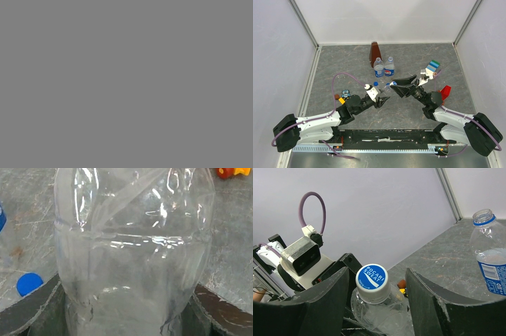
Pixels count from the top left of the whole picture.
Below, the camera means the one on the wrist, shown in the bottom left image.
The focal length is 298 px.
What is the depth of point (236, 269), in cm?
36.6
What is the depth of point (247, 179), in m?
0.466
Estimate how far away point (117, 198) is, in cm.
8.4
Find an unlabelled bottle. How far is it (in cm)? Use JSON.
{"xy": [135, 237], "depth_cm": 8.4}
